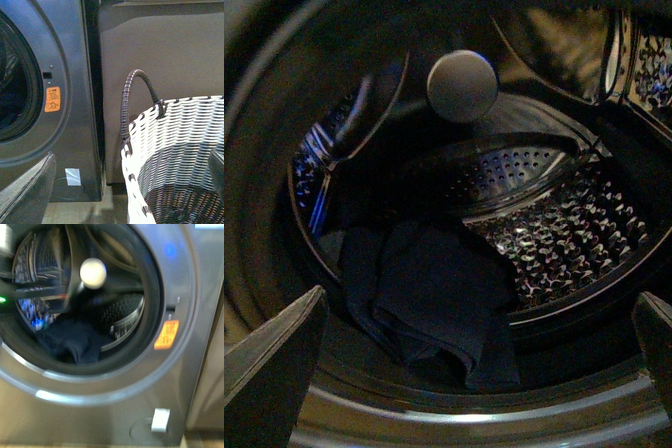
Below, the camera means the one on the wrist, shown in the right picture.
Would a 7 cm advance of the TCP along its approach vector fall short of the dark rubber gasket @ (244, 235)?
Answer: Yes
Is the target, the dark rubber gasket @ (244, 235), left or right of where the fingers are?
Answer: left
